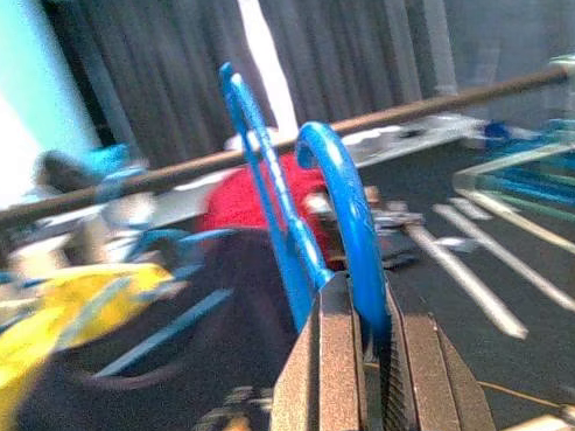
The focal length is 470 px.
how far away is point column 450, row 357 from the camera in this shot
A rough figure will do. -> Approximately 8 cm.
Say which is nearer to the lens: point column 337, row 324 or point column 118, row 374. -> Going with point column 337, row 324.
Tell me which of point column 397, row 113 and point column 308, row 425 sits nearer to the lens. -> Point column 308, row 425 is closest.
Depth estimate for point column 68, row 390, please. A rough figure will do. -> Roughly 41 cm from the viewpoint.
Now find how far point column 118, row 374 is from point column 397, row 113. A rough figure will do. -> Best guess: 34 cm.
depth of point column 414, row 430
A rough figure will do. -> Looks like 7 cm.
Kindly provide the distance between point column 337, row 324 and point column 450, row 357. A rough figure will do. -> Around 2 cm, point to point.
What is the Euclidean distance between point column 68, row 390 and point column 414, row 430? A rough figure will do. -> Roughly 41 cm in a straight line.
